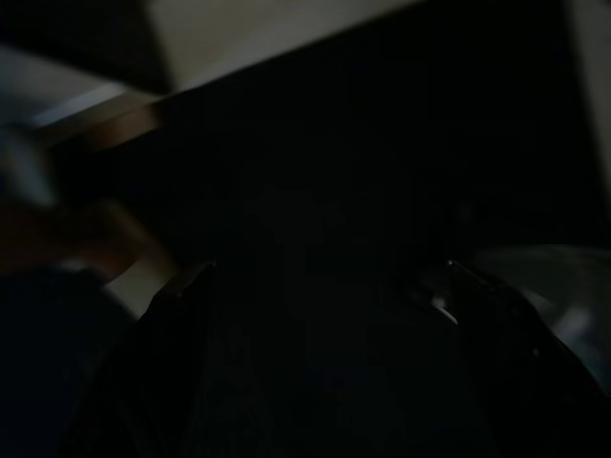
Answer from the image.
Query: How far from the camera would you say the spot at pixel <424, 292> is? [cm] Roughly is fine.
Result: 60cm or so.
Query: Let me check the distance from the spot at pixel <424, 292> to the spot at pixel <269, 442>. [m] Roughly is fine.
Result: Estimated: 0.41m.
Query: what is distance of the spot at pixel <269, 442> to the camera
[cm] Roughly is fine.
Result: That's 71cm.
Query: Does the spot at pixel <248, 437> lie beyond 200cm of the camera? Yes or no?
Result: no
